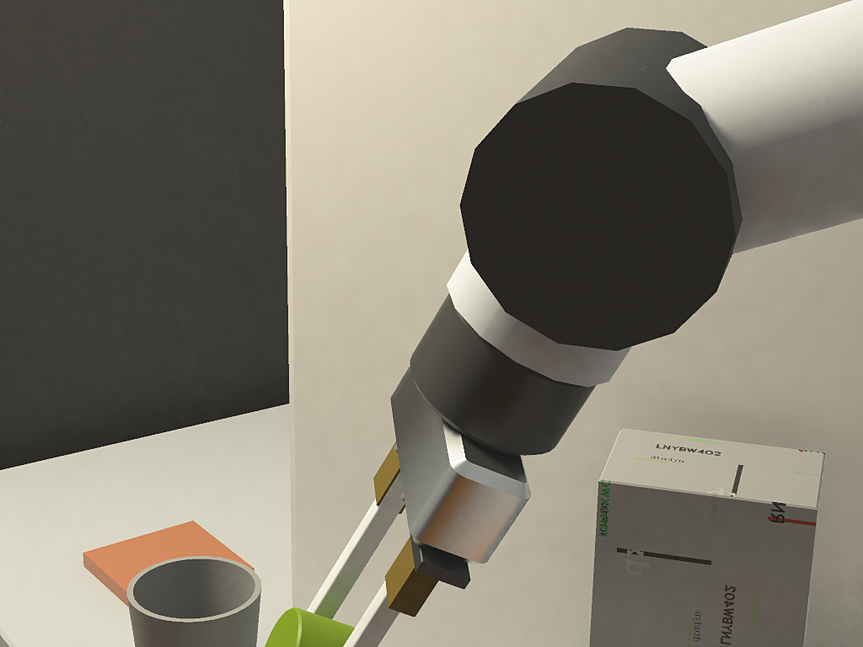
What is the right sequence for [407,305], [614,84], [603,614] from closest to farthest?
[614,84] → [603,614] → [407,305]

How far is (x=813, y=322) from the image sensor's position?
2.716 feet

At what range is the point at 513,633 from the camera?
947 millimetres

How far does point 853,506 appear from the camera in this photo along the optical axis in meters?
0.85

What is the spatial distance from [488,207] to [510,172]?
16mm

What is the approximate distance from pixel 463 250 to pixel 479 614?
0.688 feet

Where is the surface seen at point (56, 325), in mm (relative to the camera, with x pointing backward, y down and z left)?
(-1221, 1, 266)

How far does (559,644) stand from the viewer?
0.94m

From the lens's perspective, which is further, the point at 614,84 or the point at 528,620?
the point at 528,620

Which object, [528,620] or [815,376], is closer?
[815,376]

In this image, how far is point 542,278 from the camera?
616 millimetres

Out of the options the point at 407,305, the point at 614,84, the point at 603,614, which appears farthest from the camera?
the point at 407,305

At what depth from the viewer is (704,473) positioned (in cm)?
80.2

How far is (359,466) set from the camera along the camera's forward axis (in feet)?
3.11

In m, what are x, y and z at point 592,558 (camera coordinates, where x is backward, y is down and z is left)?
(-0.914, 0.124, -0.086)

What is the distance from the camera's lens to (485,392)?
657mm

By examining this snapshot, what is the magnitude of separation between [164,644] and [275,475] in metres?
0.39

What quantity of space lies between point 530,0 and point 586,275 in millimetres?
256

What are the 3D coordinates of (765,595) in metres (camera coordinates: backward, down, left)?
(-0.790, 0.125, -0.153)

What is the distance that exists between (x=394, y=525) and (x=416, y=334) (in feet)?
0.38

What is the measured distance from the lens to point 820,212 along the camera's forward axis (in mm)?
606

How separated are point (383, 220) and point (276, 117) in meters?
0.40
